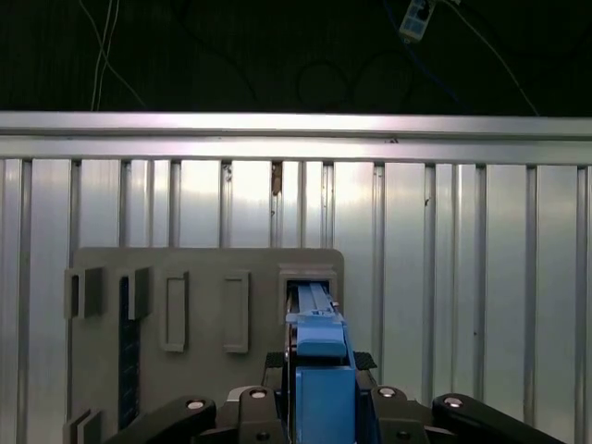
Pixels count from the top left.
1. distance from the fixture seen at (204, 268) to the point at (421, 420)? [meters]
About 0.204 m
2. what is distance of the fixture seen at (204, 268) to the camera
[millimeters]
About 277 mm
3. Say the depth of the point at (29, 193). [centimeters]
About 29.3 cm
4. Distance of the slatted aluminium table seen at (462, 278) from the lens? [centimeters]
About 28.7 cm
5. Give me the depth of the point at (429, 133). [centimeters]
About 28.6 cm
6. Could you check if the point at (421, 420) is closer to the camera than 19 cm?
Yes
